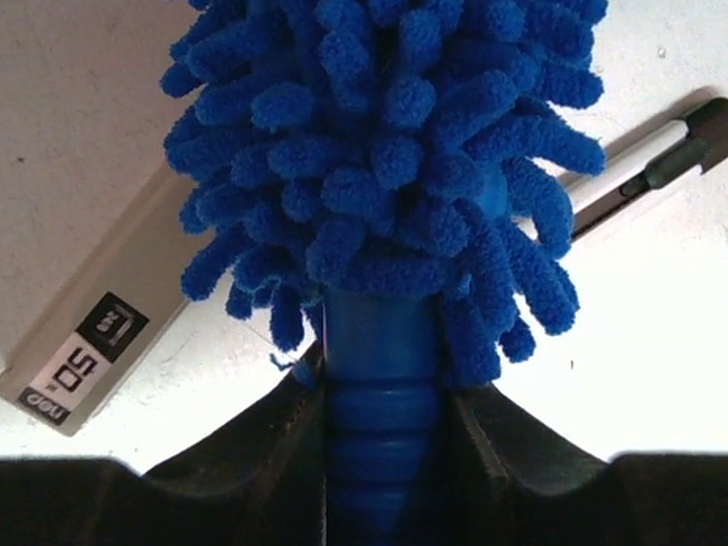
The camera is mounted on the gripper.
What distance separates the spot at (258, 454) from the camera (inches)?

3.2

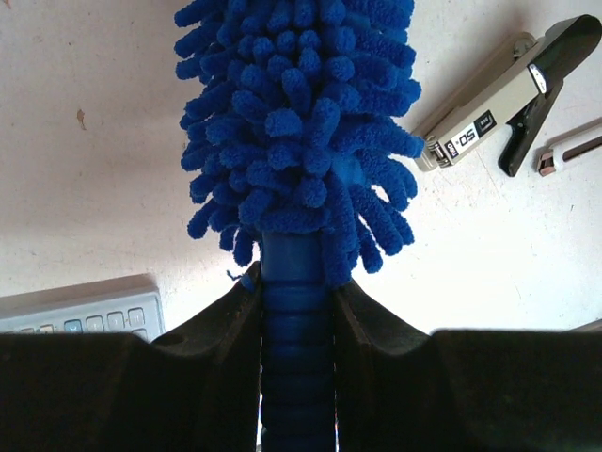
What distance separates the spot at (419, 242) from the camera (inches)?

11.7

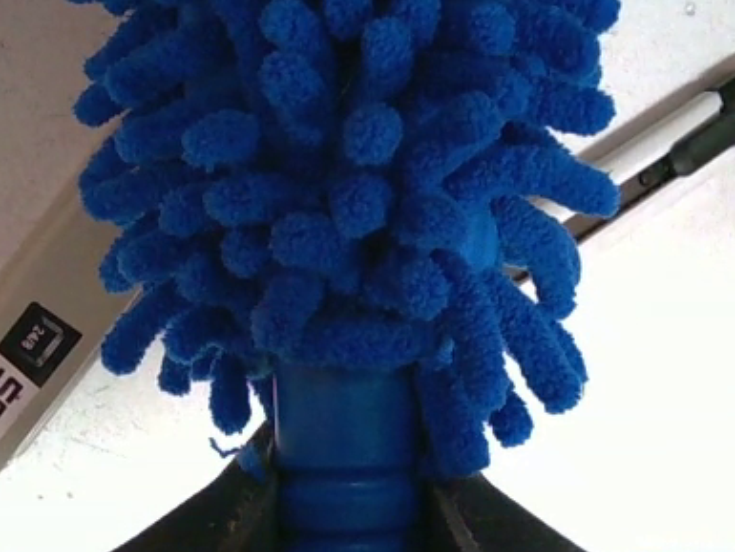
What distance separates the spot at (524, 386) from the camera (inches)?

10.0

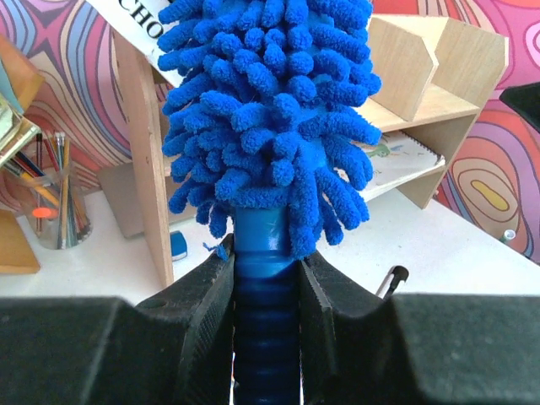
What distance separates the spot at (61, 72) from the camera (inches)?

22.3

